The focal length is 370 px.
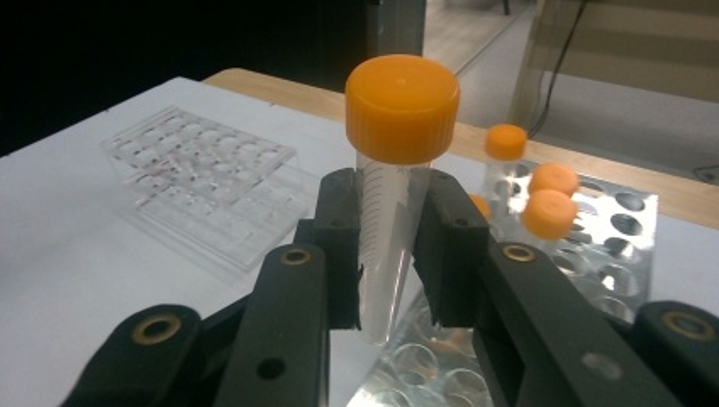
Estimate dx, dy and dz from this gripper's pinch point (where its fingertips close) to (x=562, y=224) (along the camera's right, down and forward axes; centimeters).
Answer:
(7.4, 0.2, 3.7)

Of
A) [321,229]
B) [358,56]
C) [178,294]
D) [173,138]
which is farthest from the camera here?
[358,56]

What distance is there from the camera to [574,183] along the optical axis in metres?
0.168

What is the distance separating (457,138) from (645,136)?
1.675 metres

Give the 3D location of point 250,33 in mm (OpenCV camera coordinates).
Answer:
(-358, -560, 1208)

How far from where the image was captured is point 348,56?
1527 mm

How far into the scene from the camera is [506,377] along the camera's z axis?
0.068 meters

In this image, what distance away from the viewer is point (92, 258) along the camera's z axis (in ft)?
1.031

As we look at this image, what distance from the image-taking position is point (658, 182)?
0.389 m

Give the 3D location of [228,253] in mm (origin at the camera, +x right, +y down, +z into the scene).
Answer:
(-110, 42, 311)

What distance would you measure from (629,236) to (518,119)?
4.996 ft

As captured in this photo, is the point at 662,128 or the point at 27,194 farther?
the point at 662,128

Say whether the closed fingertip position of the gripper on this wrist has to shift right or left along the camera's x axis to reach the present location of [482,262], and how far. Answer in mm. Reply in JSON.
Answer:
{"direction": "right", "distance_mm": 17}

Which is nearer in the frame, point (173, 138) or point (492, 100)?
point (173, 138)

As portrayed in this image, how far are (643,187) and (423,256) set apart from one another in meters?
0.411

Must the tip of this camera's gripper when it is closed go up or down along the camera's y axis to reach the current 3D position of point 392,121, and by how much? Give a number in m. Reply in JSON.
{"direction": "up", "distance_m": 0.019}

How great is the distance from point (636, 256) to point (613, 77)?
1.386 metres

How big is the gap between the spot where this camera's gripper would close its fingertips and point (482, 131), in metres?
0.405

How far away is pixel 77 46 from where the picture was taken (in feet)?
2.501

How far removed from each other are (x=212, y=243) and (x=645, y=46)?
4.767ft

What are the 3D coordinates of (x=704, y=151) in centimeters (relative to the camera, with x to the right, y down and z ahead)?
(145.9, -21.8, 154.7)

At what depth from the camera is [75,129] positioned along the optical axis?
47.7 cm

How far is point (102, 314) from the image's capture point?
0.897ft

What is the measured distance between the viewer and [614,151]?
157.0 cm

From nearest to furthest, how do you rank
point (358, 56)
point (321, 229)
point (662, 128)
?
point (321, 229), point (358, 56), point (662, 128)

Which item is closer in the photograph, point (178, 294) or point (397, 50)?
point (178, 294)

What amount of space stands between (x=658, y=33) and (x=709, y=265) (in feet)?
3.999
